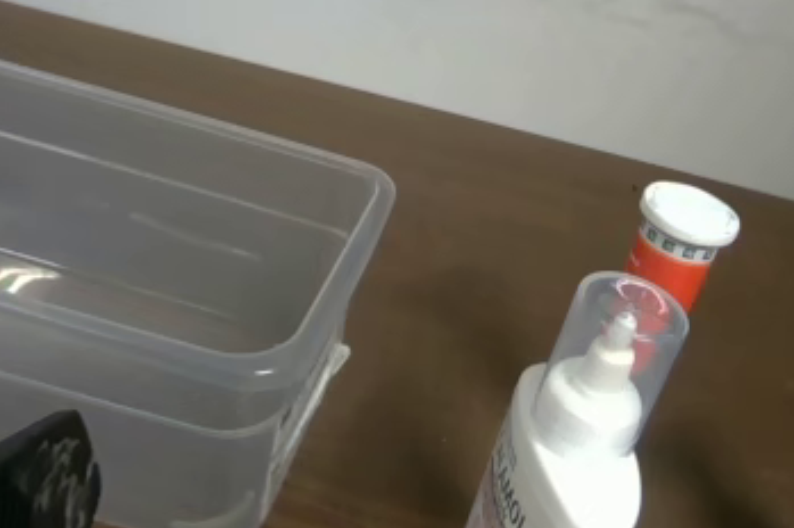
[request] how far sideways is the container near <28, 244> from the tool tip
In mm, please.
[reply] Probably 205 mm left.
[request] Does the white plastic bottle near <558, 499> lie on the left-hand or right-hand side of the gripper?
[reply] Pretty sure it's right.
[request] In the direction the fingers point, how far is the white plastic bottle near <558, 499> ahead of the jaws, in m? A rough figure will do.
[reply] Roughly 0.07 m ahead of the tips.
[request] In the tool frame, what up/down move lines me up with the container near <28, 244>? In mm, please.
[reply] The up/down move of the end effector in its own frame that lines it up with the container near <28, 244> is 104 mm down.
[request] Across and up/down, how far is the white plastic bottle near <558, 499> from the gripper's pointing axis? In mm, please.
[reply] The gripper should go 28 mm right and 84 mm down.
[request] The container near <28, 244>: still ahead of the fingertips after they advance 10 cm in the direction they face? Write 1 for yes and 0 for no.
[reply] 1
